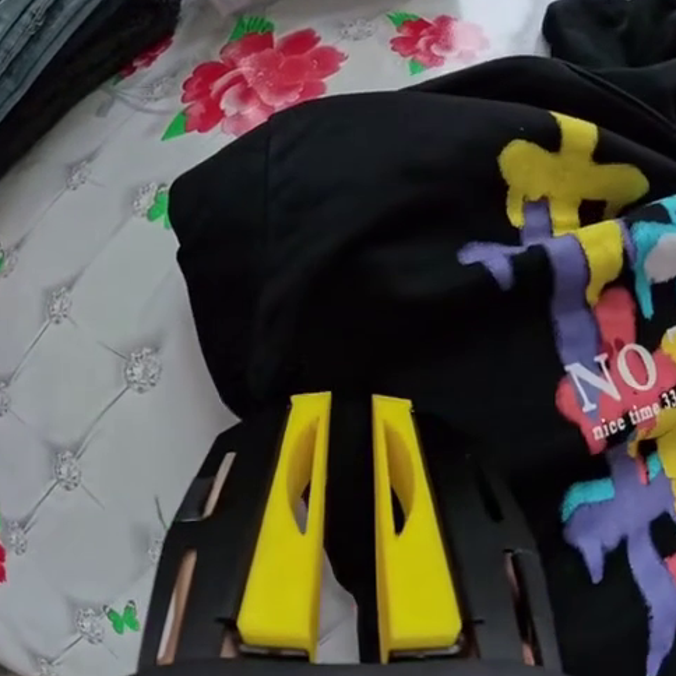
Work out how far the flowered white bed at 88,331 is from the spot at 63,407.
9.3 centimetres
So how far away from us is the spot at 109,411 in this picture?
37.7 centimetres
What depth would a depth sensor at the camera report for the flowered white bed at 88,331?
40.2 centimetres
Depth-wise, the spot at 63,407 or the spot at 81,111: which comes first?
the spot at 63,407
